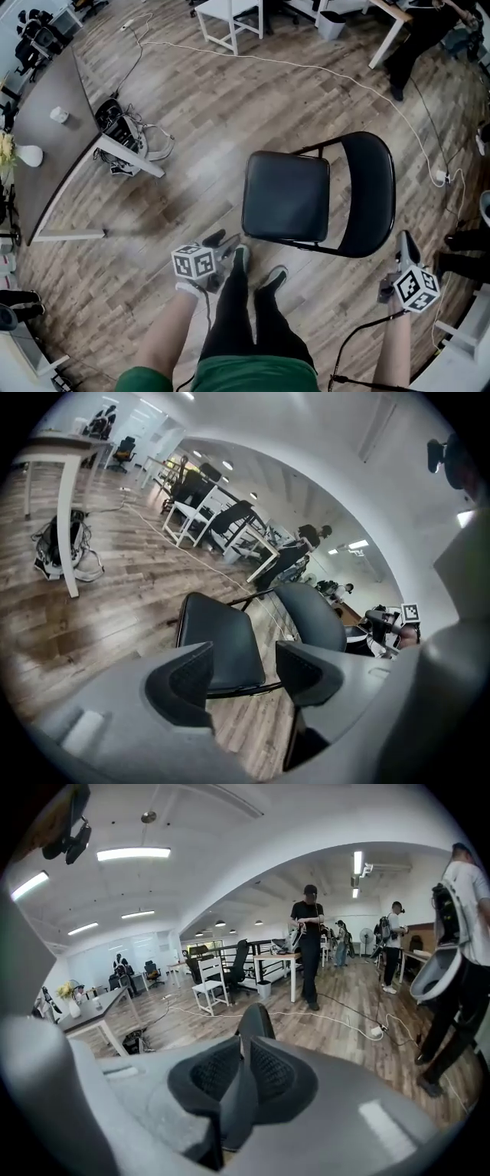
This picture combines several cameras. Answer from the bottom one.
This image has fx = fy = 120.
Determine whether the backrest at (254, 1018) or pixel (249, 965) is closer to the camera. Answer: the backrest at (254, 1018)
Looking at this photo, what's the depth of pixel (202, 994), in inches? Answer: approximately 103.4 inches
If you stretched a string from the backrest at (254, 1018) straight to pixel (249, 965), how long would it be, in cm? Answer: approximately 234.3 centimeters
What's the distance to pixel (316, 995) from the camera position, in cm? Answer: approximately 160.7 centimeters
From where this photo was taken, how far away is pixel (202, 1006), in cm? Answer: approximately 207.8 centimeters
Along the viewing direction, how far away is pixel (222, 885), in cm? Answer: approximately 220.7 centimeters
